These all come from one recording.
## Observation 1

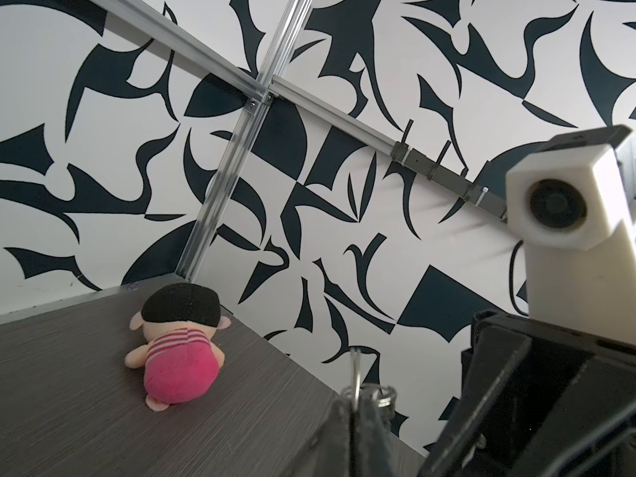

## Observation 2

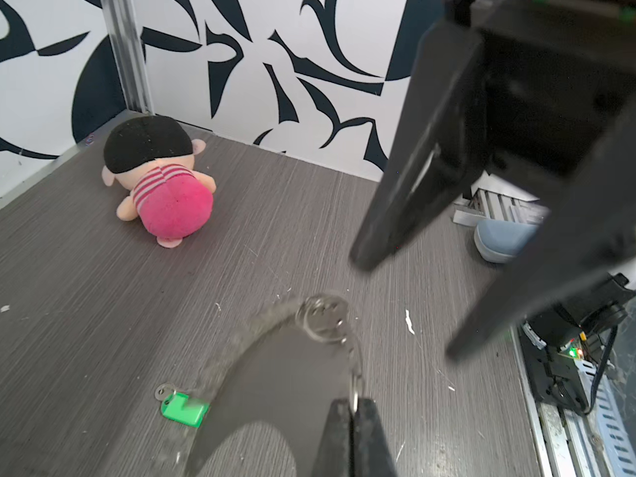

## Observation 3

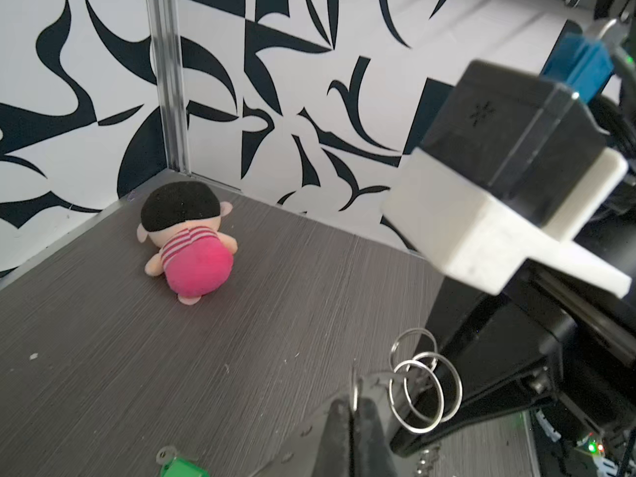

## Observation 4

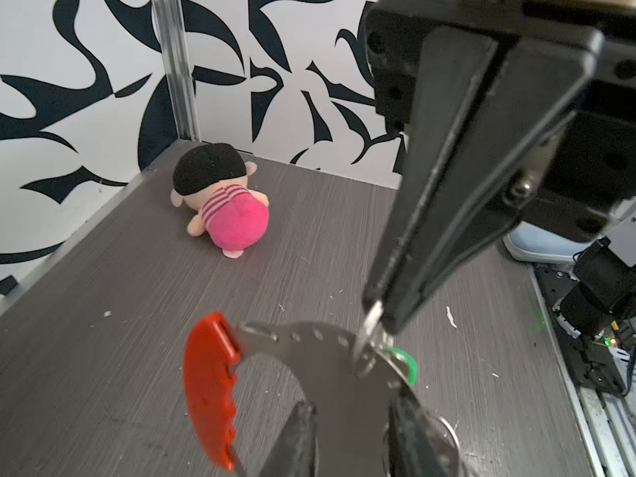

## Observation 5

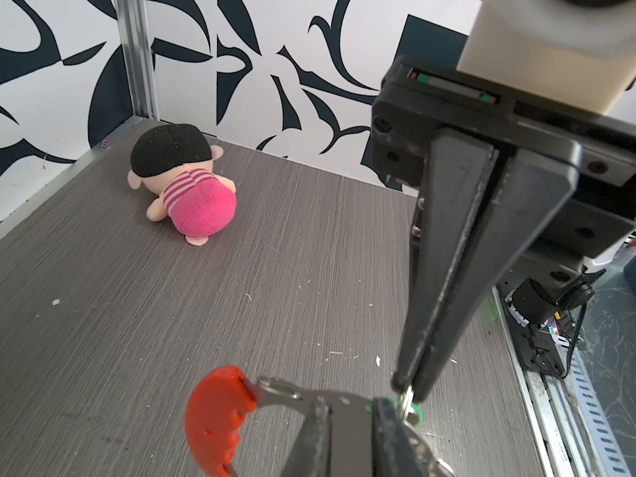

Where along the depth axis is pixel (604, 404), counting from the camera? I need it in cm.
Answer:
45.4
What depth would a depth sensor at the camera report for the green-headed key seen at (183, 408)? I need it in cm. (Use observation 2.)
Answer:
34.2
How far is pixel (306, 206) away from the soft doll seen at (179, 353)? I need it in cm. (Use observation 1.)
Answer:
36.9
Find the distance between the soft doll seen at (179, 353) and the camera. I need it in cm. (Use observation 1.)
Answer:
47.1
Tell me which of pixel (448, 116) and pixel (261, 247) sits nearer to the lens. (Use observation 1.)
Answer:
pixel (448, 116)
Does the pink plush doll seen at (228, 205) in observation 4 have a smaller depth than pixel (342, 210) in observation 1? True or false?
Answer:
True
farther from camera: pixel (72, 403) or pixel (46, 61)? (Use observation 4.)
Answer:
pixel (46, 61)
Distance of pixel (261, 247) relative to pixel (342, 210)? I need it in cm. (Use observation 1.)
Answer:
20.7
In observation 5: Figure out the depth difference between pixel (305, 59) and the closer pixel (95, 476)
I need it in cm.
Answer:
31.5
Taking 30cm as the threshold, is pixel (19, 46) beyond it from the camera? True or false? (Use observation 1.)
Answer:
True
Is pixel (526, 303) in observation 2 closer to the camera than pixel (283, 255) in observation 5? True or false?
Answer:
True
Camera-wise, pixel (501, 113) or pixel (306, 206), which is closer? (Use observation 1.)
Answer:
pixel (501, 113)
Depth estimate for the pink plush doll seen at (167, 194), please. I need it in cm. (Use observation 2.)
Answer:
44.5
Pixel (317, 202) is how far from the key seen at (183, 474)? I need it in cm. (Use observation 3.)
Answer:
51.0
